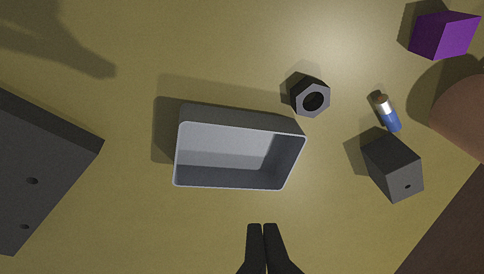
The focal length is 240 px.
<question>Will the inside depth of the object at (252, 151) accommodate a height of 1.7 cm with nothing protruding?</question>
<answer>yes</answer>
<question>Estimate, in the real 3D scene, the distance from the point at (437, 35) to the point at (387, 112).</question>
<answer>~7.8 cm</answer>
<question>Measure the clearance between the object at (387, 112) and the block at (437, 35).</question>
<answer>~4.2 cm</answer>
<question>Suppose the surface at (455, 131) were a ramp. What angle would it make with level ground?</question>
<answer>~90°</answer>
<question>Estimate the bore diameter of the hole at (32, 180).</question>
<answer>~0.9 cm</answer>
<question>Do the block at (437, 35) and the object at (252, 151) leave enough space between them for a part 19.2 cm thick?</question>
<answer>no</answer>
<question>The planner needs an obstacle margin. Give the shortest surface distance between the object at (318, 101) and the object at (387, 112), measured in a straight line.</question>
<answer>~5.5 cm</answer>
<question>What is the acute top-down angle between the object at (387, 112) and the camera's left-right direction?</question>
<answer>~50°</answer>
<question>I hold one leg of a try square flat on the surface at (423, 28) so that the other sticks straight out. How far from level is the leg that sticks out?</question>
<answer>~0°</answer>
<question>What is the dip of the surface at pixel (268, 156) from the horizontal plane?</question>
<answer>~0°</answer>
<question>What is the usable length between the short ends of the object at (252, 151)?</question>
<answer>~11.4 cm</answer>
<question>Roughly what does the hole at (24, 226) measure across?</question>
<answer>~0.8 cm</answer>
